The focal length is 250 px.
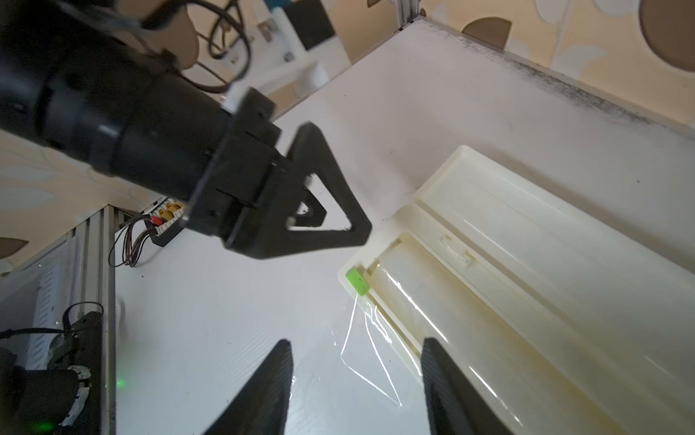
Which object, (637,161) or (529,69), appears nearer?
(637,161)

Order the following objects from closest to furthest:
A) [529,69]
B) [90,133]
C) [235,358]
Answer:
[90,133], [235,358], [529,69]

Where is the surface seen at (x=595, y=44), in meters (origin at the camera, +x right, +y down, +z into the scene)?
(0.317, -0.206, 0.307)

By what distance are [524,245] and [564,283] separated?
0.04 metres

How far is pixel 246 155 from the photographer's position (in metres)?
0.12

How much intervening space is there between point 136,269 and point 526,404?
1.752 feet

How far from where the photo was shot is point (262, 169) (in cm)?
12.8

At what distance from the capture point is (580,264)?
0.23 meters

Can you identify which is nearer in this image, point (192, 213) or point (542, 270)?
point (192, 213)

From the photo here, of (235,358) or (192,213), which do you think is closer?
(192,213)

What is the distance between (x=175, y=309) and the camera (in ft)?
1.14

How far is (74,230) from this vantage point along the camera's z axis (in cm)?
49.9

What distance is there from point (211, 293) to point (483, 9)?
59.4cm

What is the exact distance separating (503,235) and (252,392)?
0.867ft

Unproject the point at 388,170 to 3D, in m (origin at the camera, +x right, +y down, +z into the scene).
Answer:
(0.058, -0.062, 0.346)

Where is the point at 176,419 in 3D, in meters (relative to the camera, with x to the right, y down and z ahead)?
(-0.190, 0.209, 0.282)

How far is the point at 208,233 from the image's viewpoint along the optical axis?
0.406ft

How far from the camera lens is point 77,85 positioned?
110mm

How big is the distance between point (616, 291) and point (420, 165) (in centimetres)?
22.2

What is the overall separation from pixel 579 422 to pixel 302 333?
0.25m

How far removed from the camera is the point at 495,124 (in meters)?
0.33

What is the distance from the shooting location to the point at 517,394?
208mm

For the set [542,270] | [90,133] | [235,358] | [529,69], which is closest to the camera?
[90,133]
